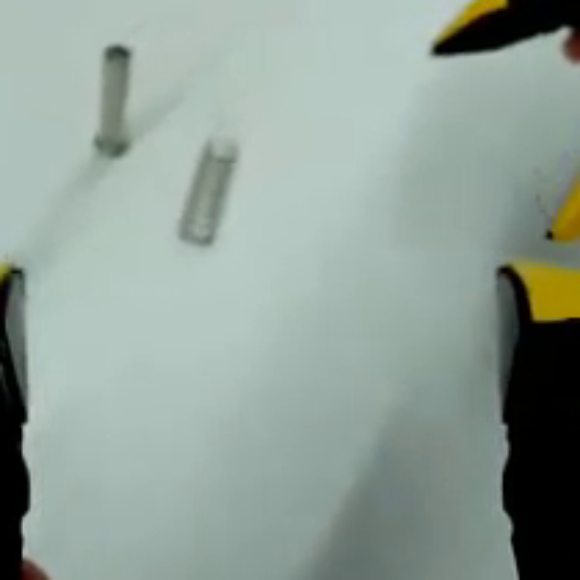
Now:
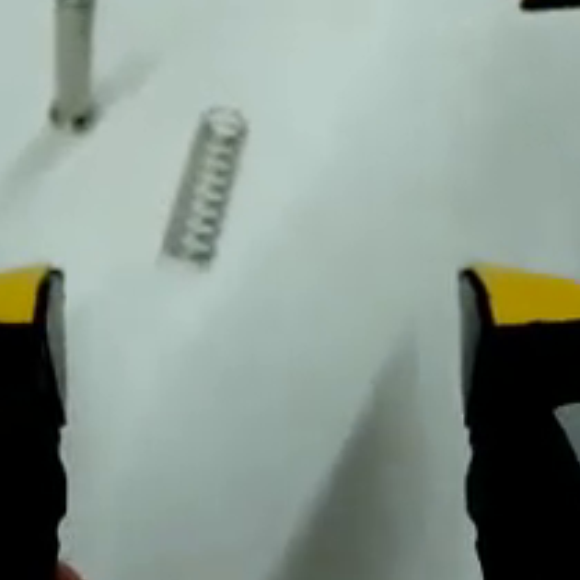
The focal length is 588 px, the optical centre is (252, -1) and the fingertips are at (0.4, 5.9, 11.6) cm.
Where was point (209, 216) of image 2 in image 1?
[212, 217]
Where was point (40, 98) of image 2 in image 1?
[85, 132]
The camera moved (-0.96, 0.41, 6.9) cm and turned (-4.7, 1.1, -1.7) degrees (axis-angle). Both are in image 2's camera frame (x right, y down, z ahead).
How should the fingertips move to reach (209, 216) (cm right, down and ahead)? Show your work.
Same point in image 1: (212, 217)
Lens distortion: small
Without the rotation = (212, 217) rotated by (4.7, -1.1, 1.7) degrees = (196, 163)
Shift in y = 163 - 216 = -53 px
Pixels from centre = 163 - (-1) = 164 px
Depth = (focal length * move down - pixels from centre * move ahead) / shift = (588 * 0.41 - 164 * 6.9) / (-53) = (241.08 - 1131.6) / (-53) = -890.52 / (-53) = 16.8 cm
Right of the camera ~ -1.3 cm
Down from the camera ~ 6.5 cm
Offset = (right, down, depth) - fingertips = (-1.3, 6.5, 16.8) - (0.4, 5.9, 11.6) = (-1.7, 0.6, 5.2) cm
Would the fingertips close on that exact spot? no
